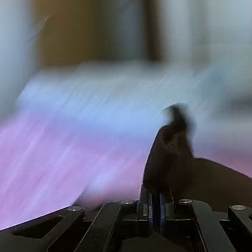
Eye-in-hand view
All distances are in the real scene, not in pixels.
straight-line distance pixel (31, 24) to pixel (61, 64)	0.44 m.
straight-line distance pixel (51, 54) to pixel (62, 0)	0.50 m.
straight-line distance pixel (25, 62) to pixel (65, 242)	2.02 m.
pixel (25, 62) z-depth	1.84 m.
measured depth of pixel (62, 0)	1.88 m.
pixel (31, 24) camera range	1.80 m.
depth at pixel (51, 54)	1.91 m.
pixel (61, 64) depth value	2.01 m.
